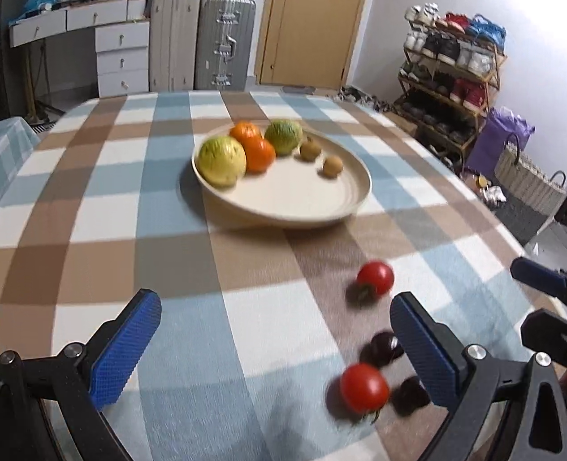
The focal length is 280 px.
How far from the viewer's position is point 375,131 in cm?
52.9

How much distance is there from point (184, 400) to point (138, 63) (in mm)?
1925

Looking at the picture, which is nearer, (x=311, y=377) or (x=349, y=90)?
(x=311, y=377)

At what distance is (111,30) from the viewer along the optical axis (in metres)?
1.13

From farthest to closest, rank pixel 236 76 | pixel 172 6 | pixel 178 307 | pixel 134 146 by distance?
pixel 236 76, pixel 172 6, pixel 134 146, pixel 178 307

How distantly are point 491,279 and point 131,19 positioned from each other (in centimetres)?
197.8

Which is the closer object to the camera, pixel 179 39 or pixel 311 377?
pixel 311 377

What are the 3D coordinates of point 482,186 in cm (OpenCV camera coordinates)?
(68.5, -13.7, 76.1)

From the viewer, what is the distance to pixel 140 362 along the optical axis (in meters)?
0.15

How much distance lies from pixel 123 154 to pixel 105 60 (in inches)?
65.37

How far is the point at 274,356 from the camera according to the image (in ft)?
0.58

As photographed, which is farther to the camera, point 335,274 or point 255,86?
point 255,86

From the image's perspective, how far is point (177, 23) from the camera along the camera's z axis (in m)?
1.28

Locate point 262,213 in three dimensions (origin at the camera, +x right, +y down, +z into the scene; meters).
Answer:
(-0.018, -0.014, 0.235)

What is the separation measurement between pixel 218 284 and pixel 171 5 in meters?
1.84

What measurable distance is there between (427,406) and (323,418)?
8.4 cm

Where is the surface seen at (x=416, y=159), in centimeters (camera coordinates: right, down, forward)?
(25.2, -12.9, 46.6)

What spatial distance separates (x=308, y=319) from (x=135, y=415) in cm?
14.3

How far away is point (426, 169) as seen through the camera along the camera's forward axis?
44.3 centimetres

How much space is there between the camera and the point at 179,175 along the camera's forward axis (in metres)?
0.30

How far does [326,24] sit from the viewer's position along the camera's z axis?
2.05m

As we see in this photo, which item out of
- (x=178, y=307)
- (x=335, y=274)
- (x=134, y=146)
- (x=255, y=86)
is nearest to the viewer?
(x=178, y=307)

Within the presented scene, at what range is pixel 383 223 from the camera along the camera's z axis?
0.30 metres
